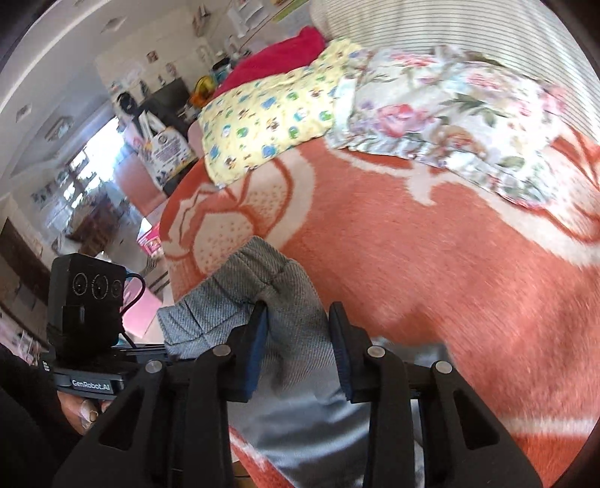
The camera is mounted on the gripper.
Say which is more distant from the camera: the blanket at pixel (413, 263) or the pants at pixel (293, 300). Return JSON. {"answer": "blanket"}
Say which is more distant from the camera: the point at (447, 232) or the point at (275, 286). Return JSON. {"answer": "point at (447, 232)"}
Say which is more distant from the camera: the point at (464, 106) or the point at (288, 264). Return JSON. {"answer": "point at (464, 106)"}
Say which is more distant from the camera: the point at (363, 77) or the point at (203, 101). Return JSON. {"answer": "point at (203, 101)"}
What's the z-distance of the point at (317, 236) from the camera? I need it in inches. Return JSON. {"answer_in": 12.9}
Find the distance between the point at (203, 101) and the point at (363, 77). I need it in inches. Return JSON. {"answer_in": 85.0}
